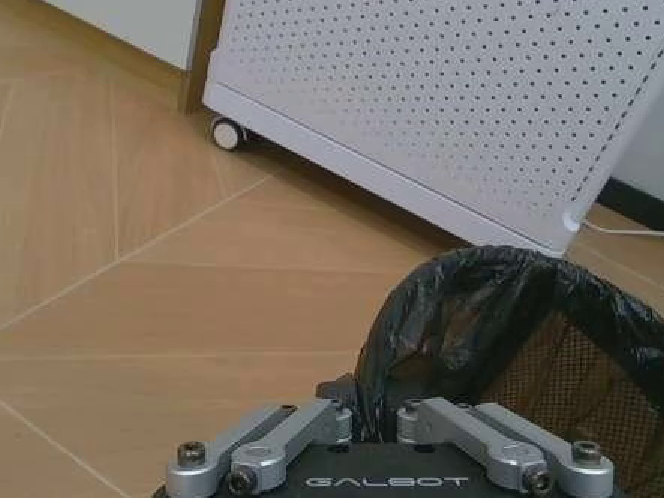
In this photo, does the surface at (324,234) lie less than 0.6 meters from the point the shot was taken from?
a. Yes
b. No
b.
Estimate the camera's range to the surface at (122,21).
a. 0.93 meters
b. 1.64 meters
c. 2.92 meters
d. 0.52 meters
a.
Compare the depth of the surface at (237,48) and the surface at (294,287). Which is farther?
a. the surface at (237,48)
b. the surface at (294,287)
a.
